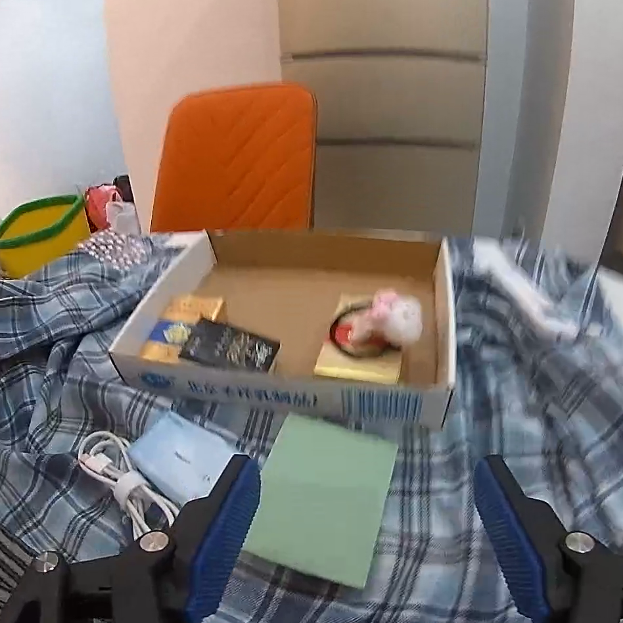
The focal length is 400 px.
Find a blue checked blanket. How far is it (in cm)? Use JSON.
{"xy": [551, 391], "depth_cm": 26.2}
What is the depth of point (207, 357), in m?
0.253
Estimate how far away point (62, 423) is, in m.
0.248
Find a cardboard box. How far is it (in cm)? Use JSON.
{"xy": [281, 284], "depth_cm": 37.2}
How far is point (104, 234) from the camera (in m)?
0.419
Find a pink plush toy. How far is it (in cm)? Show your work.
Position in the image: (394, 317)
Endpoints: (385, 341), (390, 289)
Size in the image = sqrt((390 - 385)^2 + (341 - 289)^2) = 52 px
Real size: about 3.6 cm
Distance from the camera = focal length * real size / size in the image = 400 * 3.6 / 52 = 27.7 cm
